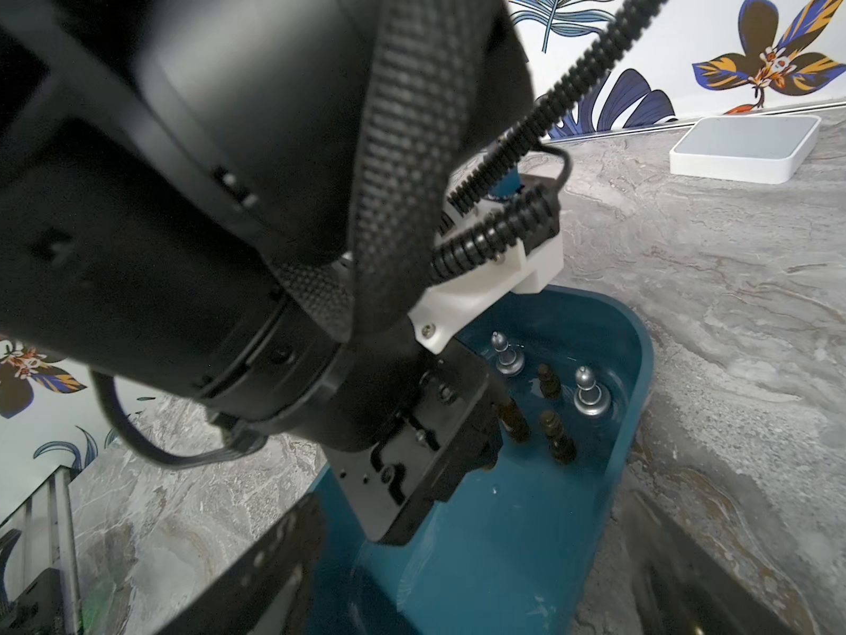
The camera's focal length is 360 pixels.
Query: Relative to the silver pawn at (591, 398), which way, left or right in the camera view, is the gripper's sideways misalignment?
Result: Left.
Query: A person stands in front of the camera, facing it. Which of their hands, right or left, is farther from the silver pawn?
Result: Right.
